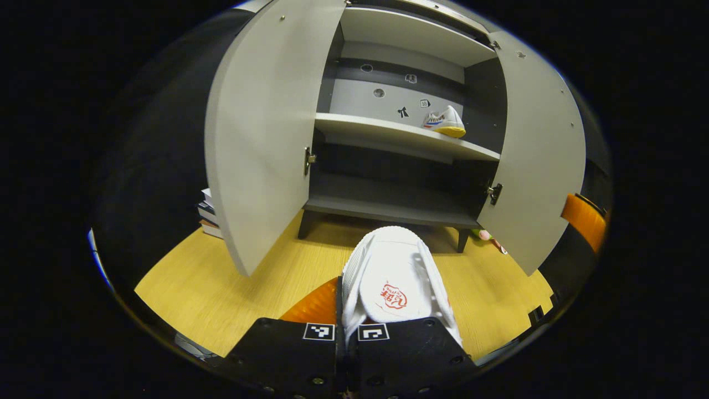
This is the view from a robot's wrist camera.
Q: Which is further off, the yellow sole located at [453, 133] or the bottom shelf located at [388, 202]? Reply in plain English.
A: The bottom shelf is the more distant one.
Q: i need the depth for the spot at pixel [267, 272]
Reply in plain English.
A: Looks like 303 mm.
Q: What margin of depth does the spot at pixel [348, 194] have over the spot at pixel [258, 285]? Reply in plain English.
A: Looks like 162 mm.
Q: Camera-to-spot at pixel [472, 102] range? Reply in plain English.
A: Somewhere near 401 mm.
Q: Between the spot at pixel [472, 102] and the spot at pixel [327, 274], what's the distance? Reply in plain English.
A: 717 mm or so.
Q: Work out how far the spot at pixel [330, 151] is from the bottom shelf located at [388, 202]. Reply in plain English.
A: Estimated: 289 mm.
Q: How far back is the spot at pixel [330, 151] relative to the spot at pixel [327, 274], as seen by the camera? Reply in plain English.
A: The spot at pixel [330, 151] sits 233 mm further back.
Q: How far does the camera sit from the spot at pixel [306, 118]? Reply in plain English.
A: The camera is 259 mm from the spot at pixel [306, 118].
